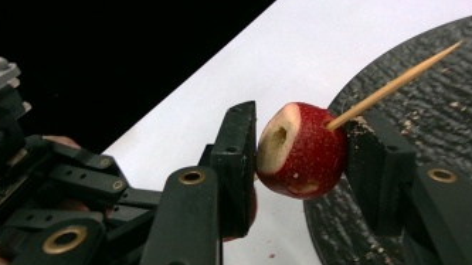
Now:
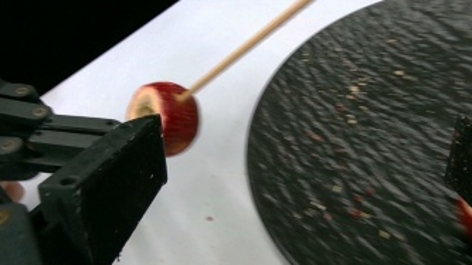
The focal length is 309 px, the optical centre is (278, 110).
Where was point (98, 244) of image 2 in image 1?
on the gripper
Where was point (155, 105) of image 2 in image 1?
moved
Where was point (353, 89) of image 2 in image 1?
[407, 124]
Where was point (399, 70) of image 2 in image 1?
[454, 101]
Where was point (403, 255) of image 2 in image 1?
out of view
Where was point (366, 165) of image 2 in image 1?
hidden
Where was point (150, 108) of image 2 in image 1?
moved
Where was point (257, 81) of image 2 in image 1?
hidden
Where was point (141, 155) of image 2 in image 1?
on the gripper
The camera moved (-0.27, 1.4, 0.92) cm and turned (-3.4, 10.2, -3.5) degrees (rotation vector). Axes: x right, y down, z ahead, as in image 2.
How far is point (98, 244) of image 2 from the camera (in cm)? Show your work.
Same point in image 1: it moves with the camera, so can't triangulate
Estimated depth: about 6.2 cm
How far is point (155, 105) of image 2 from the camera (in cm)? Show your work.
Same point in image 1: it moved, so can't triangulate
Estimated depth: about 11.5 cm
